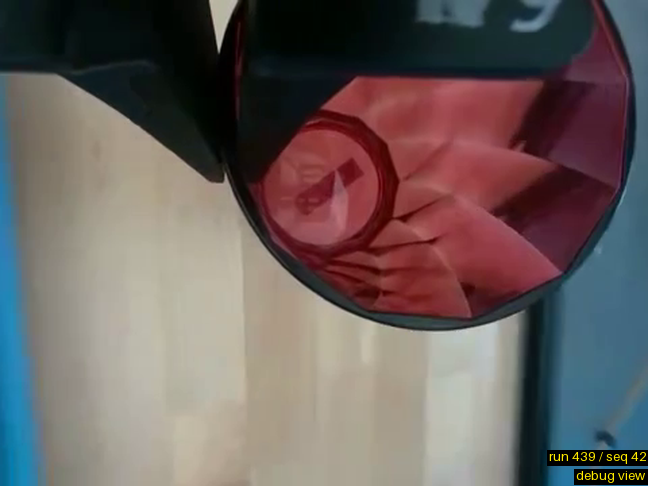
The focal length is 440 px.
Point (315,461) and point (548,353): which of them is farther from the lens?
point (548,353)

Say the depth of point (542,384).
approx. 40.3 centimetres

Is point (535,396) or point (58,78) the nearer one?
point (58,78)

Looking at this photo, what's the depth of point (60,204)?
approx. 20.5 centimetres

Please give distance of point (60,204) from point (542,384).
approx. 40.3 centimetres

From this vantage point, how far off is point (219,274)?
approx. 25.0 centimetres

